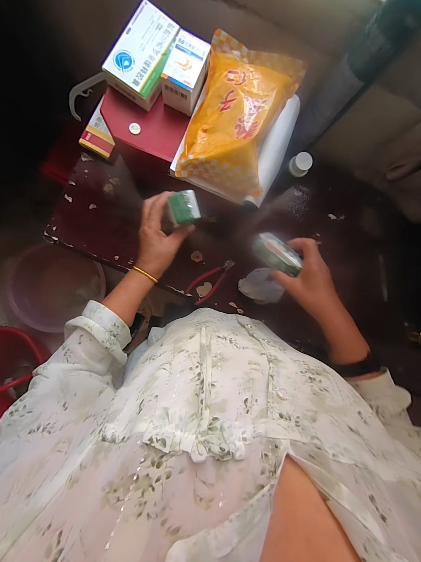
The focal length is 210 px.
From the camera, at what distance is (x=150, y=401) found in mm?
183

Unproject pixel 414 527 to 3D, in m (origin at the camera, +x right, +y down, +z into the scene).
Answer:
(0.149, 0.179, 0.154)

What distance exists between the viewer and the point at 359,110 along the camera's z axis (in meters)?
0.44

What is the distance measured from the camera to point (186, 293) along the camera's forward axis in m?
0.50

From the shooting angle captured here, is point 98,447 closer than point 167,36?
Yes

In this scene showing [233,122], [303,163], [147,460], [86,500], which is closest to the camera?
[86,500]

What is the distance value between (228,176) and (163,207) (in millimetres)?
117

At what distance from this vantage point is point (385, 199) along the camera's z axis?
1.811ft

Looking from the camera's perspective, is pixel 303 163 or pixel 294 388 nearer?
pixel 294 388

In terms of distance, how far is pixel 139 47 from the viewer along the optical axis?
33.1 centimetres

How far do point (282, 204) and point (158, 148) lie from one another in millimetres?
326

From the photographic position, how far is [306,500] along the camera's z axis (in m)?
0.15

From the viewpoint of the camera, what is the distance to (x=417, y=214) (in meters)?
0.53

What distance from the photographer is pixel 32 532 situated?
4.87 inches

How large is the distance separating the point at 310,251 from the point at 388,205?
0.38m

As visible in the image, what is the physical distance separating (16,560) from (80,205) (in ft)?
1.72

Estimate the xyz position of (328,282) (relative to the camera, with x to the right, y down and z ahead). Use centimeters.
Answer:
(19.9, 0.2, 35.4)

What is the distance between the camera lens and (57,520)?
127 mm

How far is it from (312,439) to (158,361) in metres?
0.16

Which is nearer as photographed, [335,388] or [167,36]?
[335,388]

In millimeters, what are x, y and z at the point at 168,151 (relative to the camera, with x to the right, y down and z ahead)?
(-75, -230, 378)

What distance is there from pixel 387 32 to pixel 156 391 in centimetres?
50.9

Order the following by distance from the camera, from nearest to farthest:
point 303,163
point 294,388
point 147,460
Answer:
1. point 147,460
2. point 294,388
3. point 303,163
